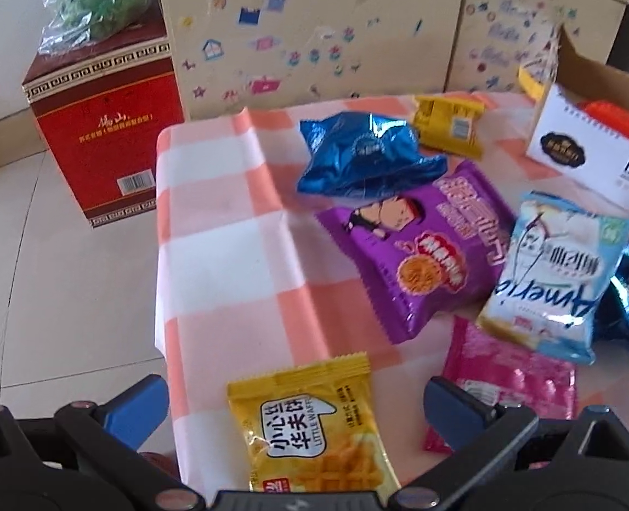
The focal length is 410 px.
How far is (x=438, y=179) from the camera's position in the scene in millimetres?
246

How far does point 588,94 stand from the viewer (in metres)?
0.38

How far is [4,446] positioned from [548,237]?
227 mm

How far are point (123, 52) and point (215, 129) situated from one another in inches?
9.41

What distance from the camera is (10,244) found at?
2.017 feet

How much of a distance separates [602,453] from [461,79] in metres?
0.41

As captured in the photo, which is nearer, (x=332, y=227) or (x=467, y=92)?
(x=332, y=227)

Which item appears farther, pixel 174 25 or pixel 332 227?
pixel 174 25

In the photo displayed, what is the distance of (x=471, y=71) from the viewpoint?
15.31 inches

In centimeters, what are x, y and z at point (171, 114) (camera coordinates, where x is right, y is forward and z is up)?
(-20.0, 53.0, 20.2)

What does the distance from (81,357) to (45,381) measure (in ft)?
0.23

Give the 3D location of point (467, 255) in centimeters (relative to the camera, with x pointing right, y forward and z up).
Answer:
(8.0, 20.3, 0.1)

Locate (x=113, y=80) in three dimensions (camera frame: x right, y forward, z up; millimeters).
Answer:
(-260, 457, 235)

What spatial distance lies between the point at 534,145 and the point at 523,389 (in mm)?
224

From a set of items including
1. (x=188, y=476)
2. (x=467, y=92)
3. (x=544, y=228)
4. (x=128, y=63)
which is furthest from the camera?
(x=128, y=63)

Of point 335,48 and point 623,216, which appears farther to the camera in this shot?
point 335,48

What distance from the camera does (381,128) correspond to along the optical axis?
0.837 feet

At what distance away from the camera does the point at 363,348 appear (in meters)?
0.20

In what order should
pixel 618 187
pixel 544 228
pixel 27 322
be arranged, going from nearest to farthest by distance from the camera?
pixel 544 228 < pixel 618 187 < pixel 27 322

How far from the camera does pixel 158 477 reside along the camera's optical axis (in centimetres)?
6.2

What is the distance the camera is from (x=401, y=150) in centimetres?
25.1

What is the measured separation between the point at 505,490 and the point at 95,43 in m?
0.60

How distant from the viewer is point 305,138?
0.30 metres
